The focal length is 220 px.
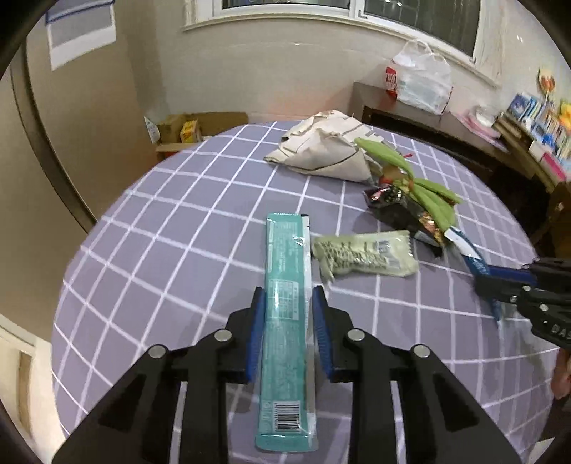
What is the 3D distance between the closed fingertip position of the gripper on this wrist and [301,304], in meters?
0.011

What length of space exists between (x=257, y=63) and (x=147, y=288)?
3.575ft

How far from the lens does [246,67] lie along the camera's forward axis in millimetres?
812

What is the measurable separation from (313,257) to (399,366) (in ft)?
0.315

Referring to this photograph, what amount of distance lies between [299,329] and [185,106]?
134.3cm

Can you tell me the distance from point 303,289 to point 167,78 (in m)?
1.355

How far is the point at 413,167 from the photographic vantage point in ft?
0.753

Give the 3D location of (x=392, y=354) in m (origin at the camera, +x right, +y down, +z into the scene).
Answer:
(0.039, 0.043, 0.067)

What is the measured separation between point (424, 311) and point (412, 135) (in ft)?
2.150

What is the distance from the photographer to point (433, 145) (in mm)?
555

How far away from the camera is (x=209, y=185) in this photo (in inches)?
7.45

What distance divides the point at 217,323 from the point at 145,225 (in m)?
0.107

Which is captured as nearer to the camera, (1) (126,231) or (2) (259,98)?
(1) (126,231)

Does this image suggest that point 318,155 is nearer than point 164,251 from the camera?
No

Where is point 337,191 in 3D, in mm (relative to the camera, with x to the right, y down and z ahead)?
(45, -42, 191)

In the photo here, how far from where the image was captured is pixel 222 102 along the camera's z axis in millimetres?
981

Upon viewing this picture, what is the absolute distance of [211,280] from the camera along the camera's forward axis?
0.444 feet

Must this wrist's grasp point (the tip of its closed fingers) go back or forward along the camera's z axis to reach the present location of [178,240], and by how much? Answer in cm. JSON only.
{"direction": "forward", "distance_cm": 2.1}

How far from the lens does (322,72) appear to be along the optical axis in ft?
2.586

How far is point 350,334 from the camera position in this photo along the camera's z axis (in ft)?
0.250

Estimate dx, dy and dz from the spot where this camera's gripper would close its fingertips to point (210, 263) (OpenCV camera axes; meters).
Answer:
(-0.052, -0.018, 0.012)

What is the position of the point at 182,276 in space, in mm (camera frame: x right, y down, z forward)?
(-71, 25, 135)

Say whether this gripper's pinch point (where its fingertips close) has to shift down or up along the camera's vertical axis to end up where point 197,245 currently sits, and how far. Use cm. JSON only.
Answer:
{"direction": "up", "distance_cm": 3.0}

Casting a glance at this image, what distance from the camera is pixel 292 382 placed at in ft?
0.315

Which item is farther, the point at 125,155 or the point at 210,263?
the point at 125,155

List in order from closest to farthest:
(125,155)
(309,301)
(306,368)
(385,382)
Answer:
(385,382)
(306,368)
(309,301)
(125,155)

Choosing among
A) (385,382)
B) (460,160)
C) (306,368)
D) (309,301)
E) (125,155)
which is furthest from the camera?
(125,155)
